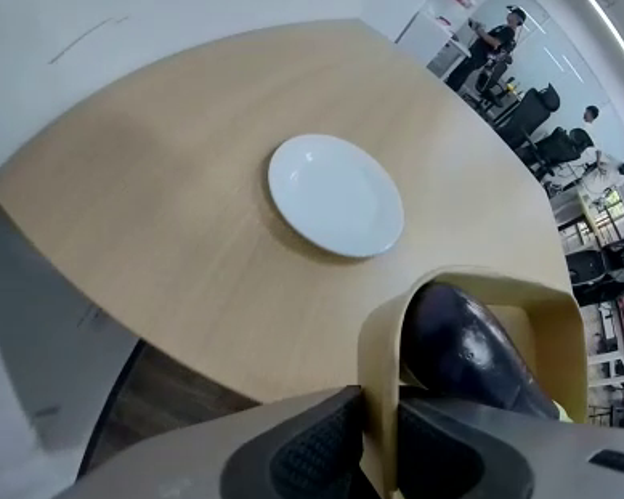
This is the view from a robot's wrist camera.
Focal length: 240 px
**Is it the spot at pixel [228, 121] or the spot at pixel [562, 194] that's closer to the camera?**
The spot at pixel [228, 121].

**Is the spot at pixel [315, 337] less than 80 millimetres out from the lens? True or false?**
False.

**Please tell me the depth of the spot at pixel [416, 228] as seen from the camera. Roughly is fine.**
269 millimetres.

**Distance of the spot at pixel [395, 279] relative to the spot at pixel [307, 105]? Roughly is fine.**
247 millimetres.

